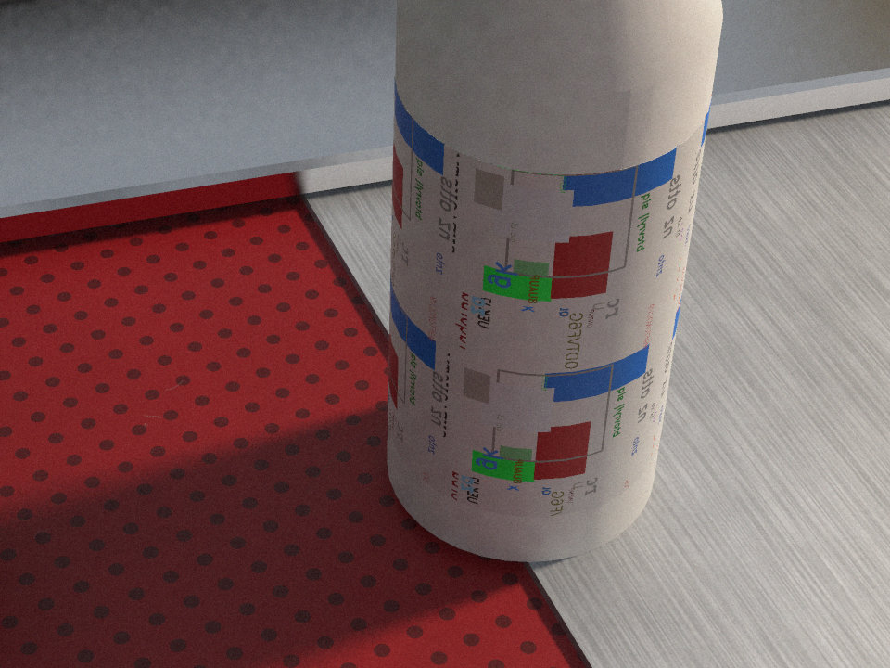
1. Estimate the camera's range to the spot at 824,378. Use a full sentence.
The spot at 824,378 appears at a camera distance of 50.2cm.
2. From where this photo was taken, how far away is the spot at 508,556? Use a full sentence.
The depth of the spot at 508,556 is 45.2cm.
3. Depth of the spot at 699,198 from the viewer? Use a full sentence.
The picture puts the spot at 699,198 at a depth of 55.4cm.
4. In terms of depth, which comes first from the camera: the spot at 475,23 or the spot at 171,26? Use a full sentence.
Comparing the spot at 475,23 and the spot at 171,26, the smaller distance from the camera belongs to the spot at 475,23.
